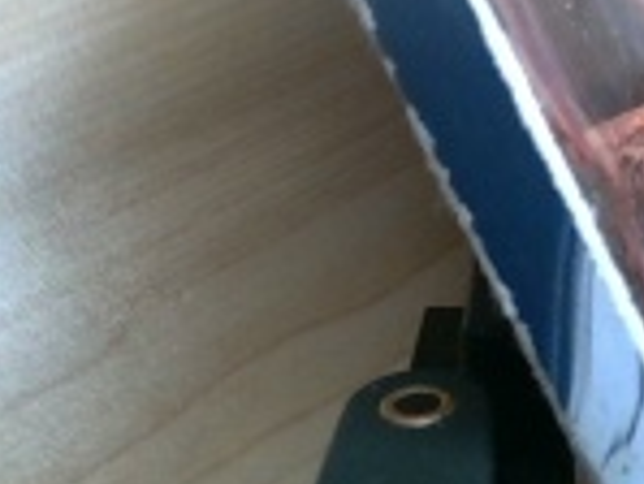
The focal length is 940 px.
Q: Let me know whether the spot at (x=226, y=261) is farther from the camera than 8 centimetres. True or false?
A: true
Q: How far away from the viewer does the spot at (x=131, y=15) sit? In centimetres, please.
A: Somewhere near 19 centimetres.
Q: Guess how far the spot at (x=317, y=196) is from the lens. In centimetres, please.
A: Close to 19 centimetres.
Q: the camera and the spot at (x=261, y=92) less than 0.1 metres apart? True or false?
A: false
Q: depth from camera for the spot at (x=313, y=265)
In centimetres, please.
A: About 18 centimetres from the camera.
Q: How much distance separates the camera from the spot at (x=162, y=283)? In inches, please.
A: I'd say 7 inches.
